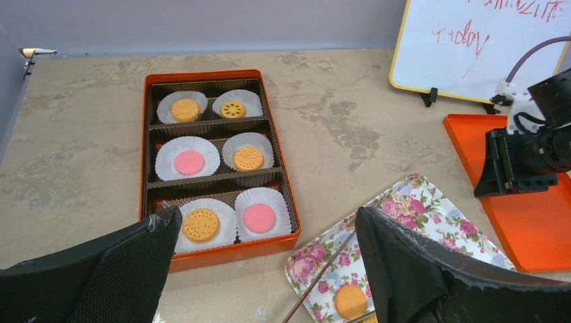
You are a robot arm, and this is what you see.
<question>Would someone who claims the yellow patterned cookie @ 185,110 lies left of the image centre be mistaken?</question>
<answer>no</answer>
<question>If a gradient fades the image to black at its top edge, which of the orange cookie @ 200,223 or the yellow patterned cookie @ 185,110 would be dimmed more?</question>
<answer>the yellow patterned cookie</answer>
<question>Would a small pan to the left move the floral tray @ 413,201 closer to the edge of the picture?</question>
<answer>yes</answer>
